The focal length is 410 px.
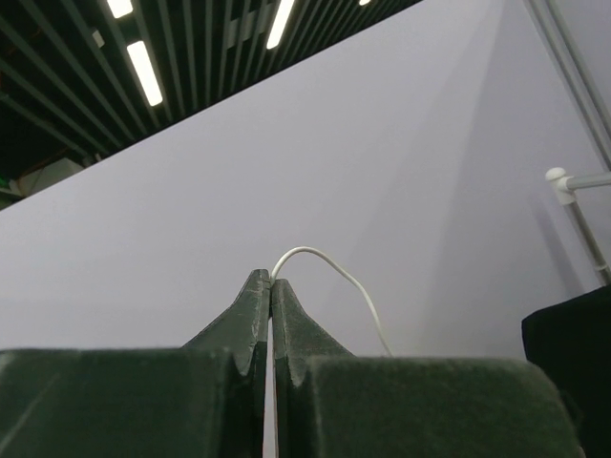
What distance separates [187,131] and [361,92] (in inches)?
12.02

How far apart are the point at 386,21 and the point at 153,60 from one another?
261.3 cm

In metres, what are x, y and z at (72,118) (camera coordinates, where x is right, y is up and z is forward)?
(-1.712, 0.810, 2.891)

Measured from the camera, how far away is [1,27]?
6.071ft

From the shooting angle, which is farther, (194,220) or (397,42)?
(397,42)

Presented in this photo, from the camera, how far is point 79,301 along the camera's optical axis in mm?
609

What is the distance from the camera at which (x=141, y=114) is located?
347.8 centimetres

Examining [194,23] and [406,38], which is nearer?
[406,38]

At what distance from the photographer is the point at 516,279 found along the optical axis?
78.9 centimetres

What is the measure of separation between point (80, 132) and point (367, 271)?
10.355 ft

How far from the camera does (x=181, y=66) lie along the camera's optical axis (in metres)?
3.235

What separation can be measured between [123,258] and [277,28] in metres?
3.267

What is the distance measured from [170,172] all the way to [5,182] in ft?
10.996

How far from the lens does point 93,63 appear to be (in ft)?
8.311

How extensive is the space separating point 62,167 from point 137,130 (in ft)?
2.418

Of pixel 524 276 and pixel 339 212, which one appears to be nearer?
pixel 339 212

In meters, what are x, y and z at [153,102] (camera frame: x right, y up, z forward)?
(-1.275, 1.058, 3.361)

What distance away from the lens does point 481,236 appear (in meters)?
0.775

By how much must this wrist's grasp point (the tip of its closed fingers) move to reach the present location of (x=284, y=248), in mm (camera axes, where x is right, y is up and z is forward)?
(-23, -13, 542)

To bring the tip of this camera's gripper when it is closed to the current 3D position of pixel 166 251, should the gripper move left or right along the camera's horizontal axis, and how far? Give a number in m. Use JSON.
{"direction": "left", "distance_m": 0.210}

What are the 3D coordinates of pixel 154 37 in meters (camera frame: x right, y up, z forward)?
(-1.023, 1.294, 2.711)

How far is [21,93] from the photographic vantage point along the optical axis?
240.2 cm

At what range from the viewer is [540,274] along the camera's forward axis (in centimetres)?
80.1

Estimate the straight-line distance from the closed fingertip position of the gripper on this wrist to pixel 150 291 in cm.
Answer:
54.7

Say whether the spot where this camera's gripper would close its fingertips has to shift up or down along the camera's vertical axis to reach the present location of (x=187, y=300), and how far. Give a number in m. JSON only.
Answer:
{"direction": "down", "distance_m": 0.094}

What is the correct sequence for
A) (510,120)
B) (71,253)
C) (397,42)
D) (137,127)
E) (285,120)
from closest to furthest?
1. (71,253)
2. (285,120)
3. (397,42)
4. (510,120)
5. (137,127)

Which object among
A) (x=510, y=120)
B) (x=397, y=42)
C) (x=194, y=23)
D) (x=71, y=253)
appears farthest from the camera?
(x=194, y=23)
